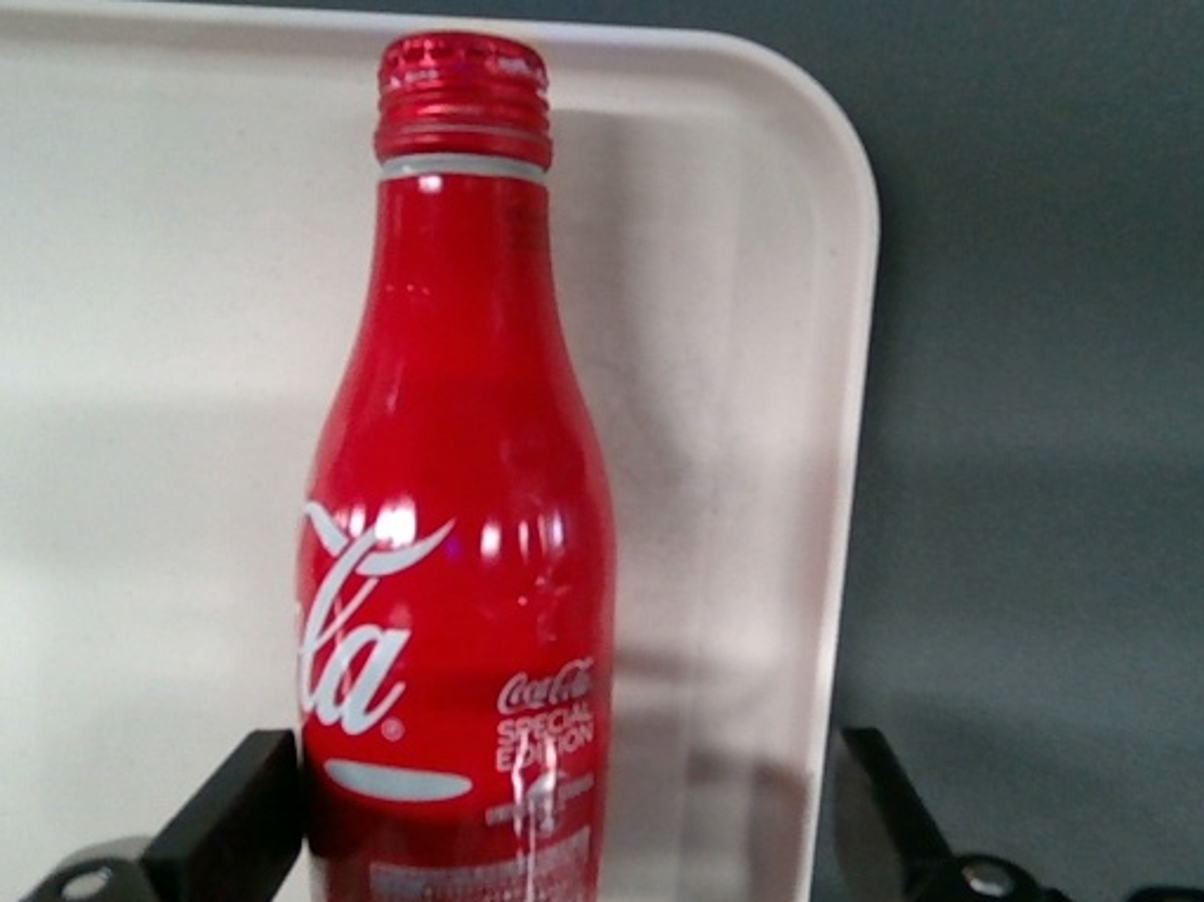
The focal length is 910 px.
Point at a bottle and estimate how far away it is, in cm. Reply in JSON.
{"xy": [455, 573], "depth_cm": 12.4}
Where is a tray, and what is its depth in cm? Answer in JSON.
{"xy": [111, 460], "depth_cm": 18.4}
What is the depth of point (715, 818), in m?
0.18
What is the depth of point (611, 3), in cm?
17.2
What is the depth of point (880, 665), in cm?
17.7
